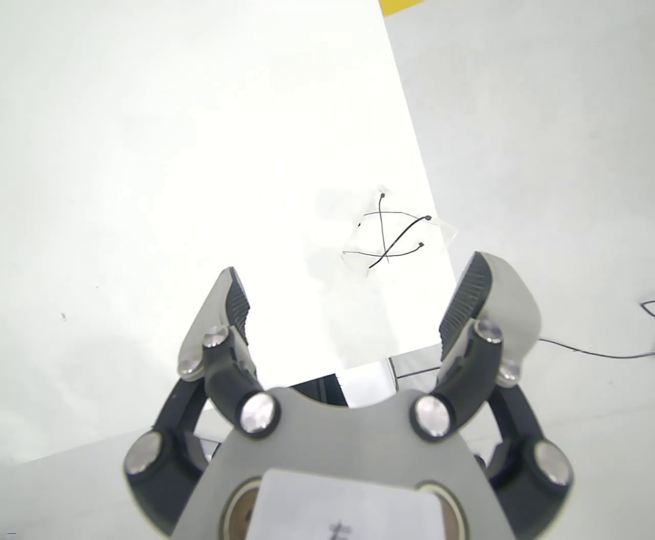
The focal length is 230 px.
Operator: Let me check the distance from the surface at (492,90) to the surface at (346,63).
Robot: around 0.959 m
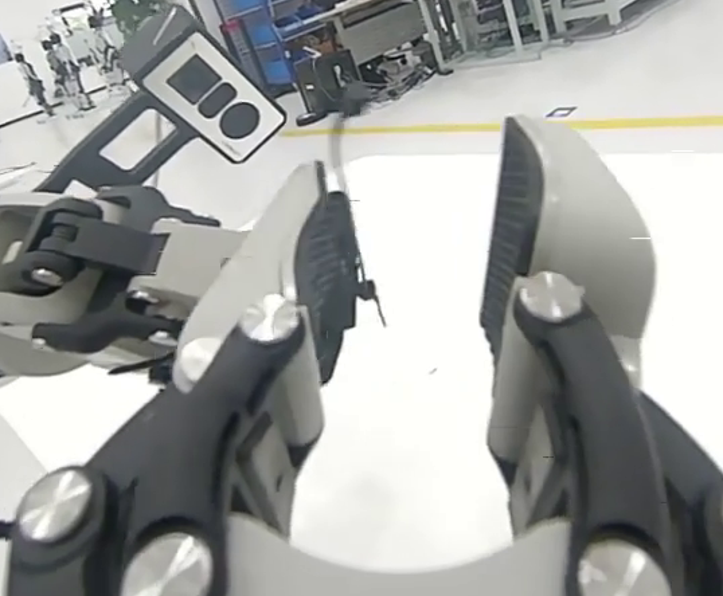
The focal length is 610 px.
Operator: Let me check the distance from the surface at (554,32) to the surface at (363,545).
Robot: around 4.187 m
